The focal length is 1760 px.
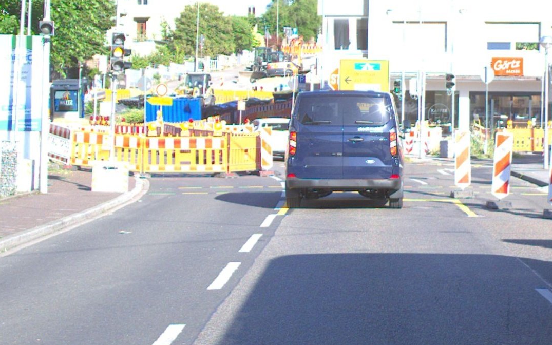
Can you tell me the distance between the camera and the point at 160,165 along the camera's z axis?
4501 cm

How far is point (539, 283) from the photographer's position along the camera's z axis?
16.6 m

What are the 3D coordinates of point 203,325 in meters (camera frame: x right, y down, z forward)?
(-0.54, 1.12, 13.01)

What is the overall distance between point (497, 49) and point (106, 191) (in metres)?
46.4

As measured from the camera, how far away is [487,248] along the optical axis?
20.6m

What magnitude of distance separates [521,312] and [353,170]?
1447 centimetres

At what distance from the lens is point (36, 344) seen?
12.1 metres

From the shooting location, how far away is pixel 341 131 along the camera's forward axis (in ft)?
93.5

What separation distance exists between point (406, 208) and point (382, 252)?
8.81 metres

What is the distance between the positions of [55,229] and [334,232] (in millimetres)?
3827

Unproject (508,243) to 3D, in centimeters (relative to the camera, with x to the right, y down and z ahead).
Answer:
(284, 86, 2145)

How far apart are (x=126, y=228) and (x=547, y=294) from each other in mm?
10183

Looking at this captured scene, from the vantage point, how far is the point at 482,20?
78281 millimetres

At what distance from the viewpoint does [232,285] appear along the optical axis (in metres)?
16.3

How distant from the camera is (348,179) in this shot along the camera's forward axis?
2844 centimetres

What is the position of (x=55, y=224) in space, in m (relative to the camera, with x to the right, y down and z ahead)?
(-3.07, 0.72, 24.63)

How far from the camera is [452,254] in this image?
778 inches
